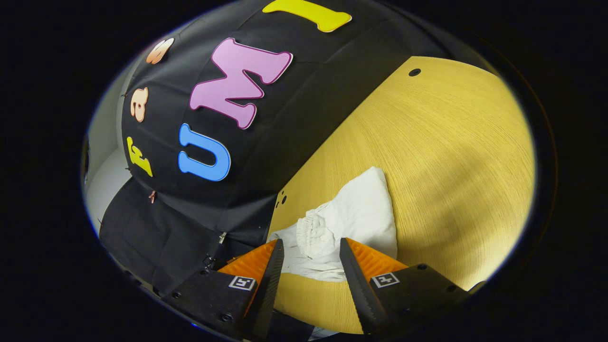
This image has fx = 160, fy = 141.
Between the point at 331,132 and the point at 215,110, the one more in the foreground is the point at 215,110.
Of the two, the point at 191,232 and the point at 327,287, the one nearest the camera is the point at 327,287.
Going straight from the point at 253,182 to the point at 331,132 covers 505 mm.
